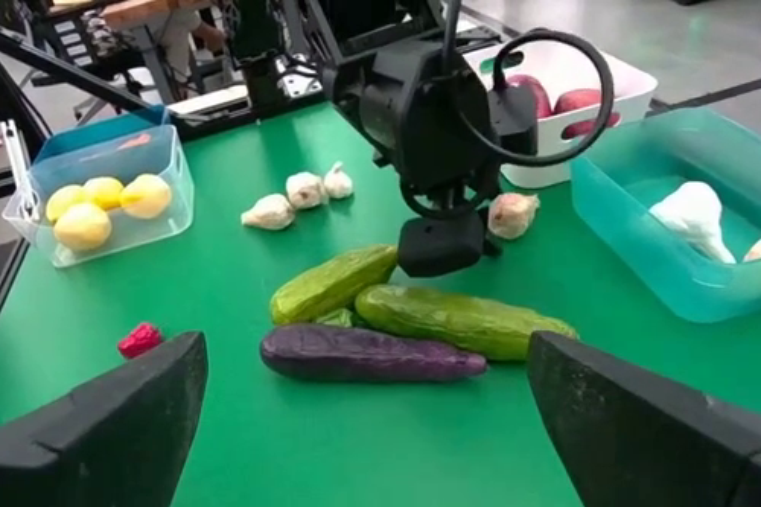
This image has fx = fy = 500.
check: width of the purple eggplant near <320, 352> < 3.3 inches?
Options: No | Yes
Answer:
Yes
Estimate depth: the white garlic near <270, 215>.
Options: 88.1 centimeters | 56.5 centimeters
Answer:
56.5 centimeters
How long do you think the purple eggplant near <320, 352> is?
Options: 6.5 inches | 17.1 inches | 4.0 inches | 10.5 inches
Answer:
6.5 inches
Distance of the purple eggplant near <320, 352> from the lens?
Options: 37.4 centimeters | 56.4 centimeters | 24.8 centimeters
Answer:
37.4 centimeters
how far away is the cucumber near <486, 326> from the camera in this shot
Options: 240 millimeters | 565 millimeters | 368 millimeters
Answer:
368 millimeters
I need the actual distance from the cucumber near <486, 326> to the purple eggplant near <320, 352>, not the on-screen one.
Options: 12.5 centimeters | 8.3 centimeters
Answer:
12.5 centimeters
